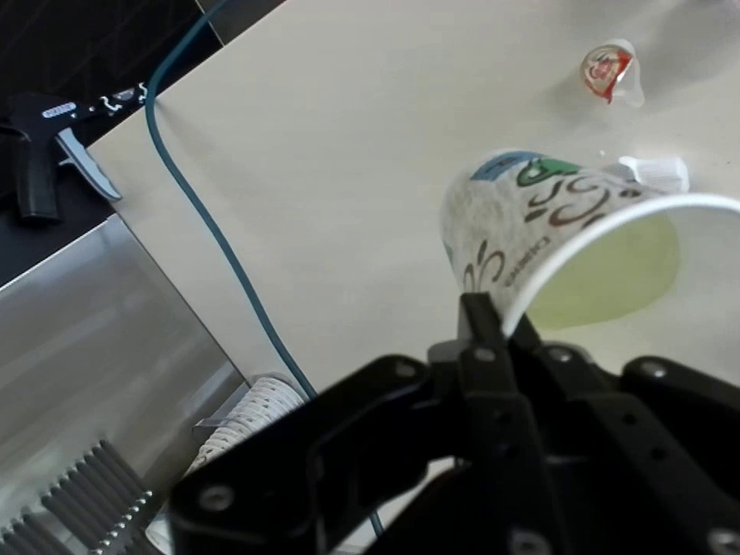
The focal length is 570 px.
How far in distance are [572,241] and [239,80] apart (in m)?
0.467

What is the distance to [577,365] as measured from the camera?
12.3 cm

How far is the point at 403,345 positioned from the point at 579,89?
33.7 centimetres

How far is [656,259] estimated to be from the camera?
0.630 ft

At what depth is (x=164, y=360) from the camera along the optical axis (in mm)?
751

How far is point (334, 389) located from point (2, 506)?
639 mm

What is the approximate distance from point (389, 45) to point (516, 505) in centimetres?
43.1

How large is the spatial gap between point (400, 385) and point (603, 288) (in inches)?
4.93

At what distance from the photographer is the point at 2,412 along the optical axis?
0.608 meters

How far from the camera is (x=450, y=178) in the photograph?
489mm

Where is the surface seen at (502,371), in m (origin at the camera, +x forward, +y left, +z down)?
(0.119, -0.028, 0.020)

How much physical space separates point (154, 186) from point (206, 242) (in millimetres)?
89

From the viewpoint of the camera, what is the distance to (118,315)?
0.719 metres

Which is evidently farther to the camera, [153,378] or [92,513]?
[153,378]

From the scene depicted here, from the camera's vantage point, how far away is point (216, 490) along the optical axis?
3.41 inches

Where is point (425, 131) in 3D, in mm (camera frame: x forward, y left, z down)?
(475, -47, -123)

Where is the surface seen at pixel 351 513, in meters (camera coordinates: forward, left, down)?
(0.105, 0.003, 0.044)

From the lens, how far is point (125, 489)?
2.236 feet

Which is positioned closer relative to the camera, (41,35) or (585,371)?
(585,371)

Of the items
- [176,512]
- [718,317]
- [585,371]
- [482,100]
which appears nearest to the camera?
[176,512]

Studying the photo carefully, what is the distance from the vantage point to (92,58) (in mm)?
1811

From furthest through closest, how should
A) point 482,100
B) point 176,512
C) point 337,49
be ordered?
point 337,49 > point 482,100 > point 176,512

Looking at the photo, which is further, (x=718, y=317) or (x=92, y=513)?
(x=92, y=513)
